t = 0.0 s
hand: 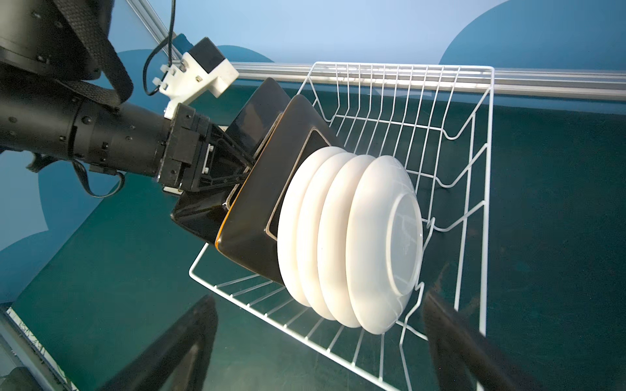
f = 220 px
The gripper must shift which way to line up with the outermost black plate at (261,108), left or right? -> left
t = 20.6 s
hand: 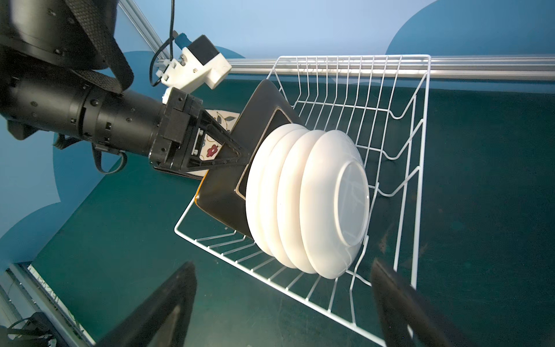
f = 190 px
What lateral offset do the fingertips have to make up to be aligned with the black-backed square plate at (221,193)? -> 6.7 centimetres left
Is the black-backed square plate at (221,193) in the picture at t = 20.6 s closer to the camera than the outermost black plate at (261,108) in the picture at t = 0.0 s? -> yes
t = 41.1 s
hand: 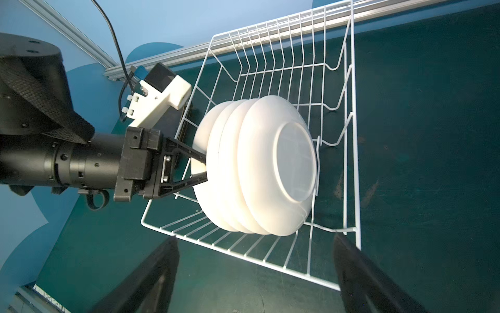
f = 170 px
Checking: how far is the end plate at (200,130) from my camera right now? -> 24.6 centimetres
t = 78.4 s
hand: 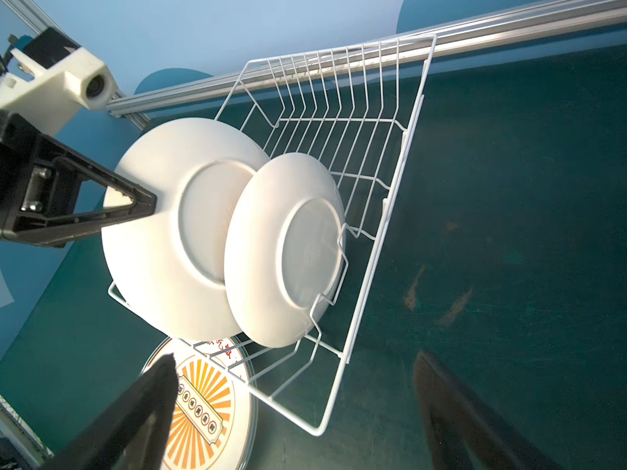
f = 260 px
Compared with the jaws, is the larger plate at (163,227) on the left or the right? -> left
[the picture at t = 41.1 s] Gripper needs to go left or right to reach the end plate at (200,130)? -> left
